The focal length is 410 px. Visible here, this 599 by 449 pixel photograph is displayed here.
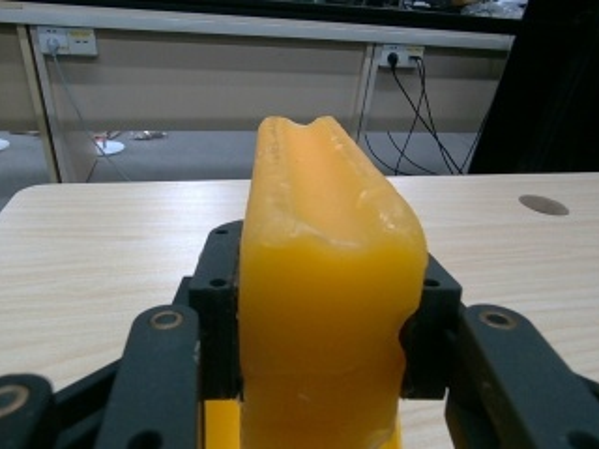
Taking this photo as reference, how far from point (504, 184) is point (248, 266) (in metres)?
0.541

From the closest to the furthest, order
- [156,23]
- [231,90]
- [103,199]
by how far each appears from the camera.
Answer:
1. [103,199]
2. [156,23]
3. [231,90]

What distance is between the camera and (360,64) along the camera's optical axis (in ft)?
5.274

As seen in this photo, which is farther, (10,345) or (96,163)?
(96,163)

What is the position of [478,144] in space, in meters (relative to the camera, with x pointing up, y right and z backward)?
(0.295, 0.661, -1.550)

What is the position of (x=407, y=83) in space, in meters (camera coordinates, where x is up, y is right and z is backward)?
(0.586, 0.443, -1.714)

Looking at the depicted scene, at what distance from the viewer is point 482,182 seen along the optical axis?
529 millimetres

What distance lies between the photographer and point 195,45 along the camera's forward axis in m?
1.395

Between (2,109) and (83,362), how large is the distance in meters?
1.476

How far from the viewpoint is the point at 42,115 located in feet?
4.387

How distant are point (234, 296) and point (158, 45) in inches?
59.23

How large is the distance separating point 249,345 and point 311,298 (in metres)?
0.015

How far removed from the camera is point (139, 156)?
6.686ft

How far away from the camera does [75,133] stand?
1.515 metres

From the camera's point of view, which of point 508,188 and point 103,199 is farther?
point 508,188

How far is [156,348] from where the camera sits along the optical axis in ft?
0.204

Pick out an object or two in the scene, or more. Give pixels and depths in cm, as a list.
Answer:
- block [326,244]: 6.7 cm

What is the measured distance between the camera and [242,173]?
1984 millimetres
